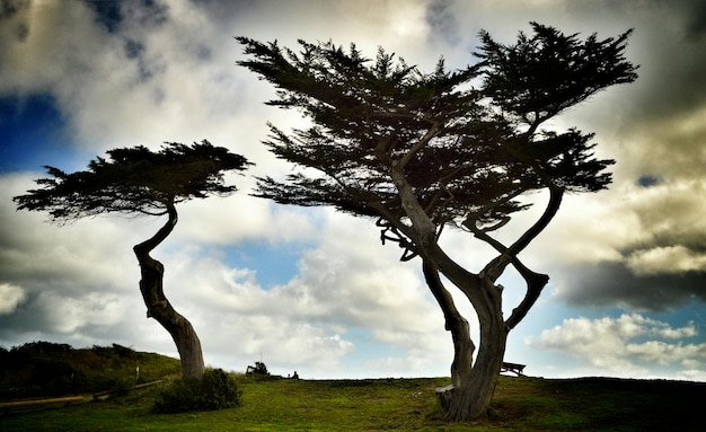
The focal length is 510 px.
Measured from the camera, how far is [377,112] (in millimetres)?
15281

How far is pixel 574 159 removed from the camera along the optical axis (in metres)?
14.9

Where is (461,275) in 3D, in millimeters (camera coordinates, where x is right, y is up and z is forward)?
(2979, -1636, 13984)

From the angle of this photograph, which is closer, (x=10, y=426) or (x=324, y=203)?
(x=10, y=426)

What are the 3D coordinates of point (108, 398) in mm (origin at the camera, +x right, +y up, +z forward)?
(-9141, -6840, 19125)

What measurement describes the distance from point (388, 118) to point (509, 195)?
4.68m

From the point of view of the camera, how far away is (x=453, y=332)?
50.9 feet

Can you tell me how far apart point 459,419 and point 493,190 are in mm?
7691

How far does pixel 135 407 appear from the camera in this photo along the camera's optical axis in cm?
1725

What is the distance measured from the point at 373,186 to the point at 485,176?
12.6 feet

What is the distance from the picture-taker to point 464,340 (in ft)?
50.1

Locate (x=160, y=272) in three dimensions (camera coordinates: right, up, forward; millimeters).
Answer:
(-7240, -2123, 19234)

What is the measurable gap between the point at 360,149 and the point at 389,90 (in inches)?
121

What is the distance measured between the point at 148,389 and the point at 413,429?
1239 centimetres

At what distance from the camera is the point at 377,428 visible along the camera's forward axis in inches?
514

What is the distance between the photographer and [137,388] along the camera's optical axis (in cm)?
2053

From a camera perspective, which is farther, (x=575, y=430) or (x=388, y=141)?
(x=388, y=141)

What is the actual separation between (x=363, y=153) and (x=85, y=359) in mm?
17837

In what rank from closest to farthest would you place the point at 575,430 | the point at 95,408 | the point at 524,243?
1. the point at 575,430
2. the point at 524,243
3. the point at 95,408

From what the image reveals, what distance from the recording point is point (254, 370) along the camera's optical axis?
25547 millimetres

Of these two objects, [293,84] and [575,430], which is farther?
[293,84]

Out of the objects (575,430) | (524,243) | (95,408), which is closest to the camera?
(575,430)

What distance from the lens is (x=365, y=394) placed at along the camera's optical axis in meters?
19.2
